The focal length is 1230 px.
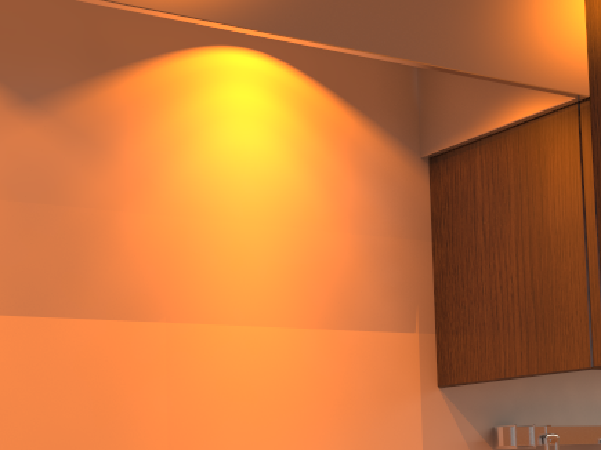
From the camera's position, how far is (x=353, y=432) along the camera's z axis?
1498 mm

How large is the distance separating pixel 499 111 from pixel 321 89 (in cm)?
23

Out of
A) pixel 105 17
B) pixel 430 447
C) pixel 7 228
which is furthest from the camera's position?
pixel 430 447

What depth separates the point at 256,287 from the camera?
4.82 feet

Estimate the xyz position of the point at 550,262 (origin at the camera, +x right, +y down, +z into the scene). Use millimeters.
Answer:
(291, 44, 1411)

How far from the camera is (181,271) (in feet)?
4.67

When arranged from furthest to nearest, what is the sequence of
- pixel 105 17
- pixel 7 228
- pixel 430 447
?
pixel 430 447, pixel 105 17, pixel 7 228

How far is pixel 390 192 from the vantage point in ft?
5.23

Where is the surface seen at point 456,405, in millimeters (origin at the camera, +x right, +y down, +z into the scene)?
(205, 236, 1587)

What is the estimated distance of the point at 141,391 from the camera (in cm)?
137

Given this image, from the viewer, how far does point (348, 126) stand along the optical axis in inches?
62.2

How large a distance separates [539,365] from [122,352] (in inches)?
18.9

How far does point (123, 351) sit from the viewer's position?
1367 mm

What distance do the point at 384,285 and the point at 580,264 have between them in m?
0.29

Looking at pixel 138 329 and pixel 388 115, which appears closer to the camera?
pixel 138 329

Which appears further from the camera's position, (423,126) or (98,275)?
(423,126)

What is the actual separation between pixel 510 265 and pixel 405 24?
362 millimetres

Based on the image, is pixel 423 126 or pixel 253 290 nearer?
pixel 253 290

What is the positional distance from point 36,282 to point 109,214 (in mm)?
116

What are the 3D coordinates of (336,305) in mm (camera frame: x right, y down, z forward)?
(45, 100, 1520)

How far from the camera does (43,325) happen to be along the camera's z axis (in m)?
1.33

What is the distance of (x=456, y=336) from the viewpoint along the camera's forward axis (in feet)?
5.09

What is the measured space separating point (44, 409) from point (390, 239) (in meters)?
0.50
